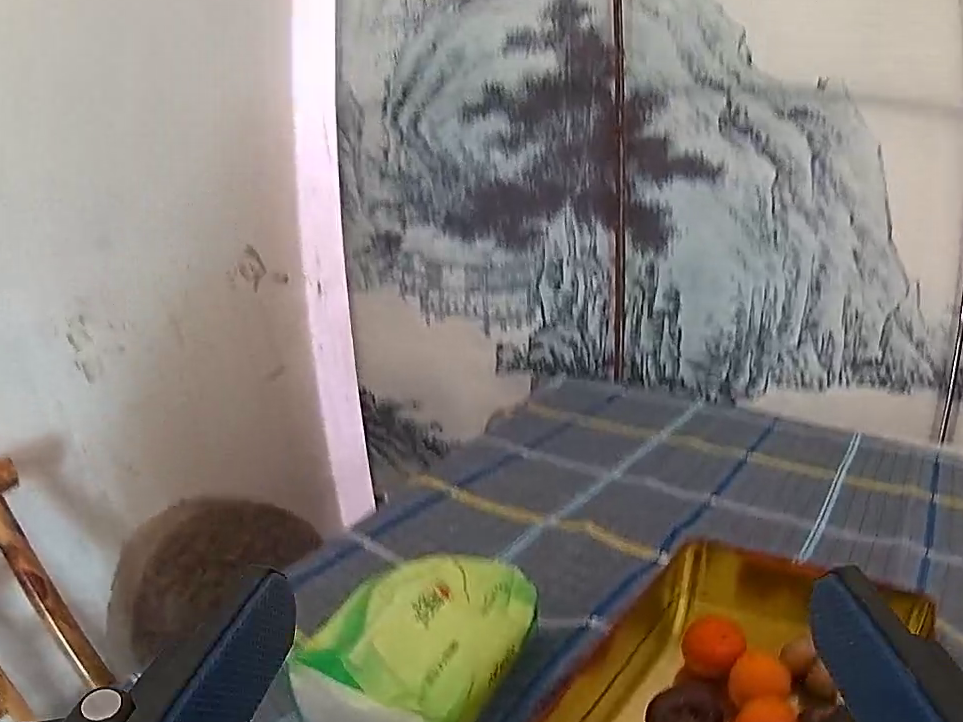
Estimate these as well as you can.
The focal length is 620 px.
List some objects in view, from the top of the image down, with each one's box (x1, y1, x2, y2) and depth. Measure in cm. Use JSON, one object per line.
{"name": "orange fruit", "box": [681, 615, 746, 679], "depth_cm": 32.7}
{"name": "orange fruit", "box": [728, 651, 792, 707], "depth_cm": 29.8}

